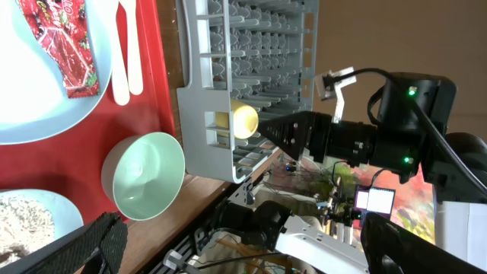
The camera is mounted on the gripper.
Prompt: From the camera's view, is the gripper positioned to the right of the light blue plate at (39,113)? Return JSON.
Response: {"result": true}

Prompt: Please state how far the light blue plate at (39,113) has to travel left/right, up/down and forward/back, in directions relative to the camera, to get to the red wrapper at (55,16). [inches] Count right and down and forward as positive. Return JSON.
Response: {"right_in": 0.9, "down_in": -3.7, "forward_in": -0.3}

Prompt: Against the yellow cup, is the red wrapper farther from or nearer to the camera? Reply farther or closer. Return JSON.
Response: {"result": "closer"}

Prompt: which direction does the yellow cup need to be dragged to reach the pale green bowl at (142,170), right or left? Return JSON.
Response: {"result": "left"}

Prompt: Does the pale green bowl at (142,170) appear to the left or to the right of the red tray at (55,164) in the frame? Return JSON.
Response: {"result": "right"}

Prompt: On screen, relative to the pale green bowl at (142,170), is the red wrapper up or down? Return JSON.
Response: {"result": "up"}

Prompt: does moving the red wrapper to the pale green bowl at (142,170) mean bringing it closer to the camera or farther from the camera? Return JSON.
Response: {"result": "farther"}

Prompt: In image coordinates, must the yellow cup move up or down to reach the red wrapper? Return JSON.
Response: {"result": "up"}

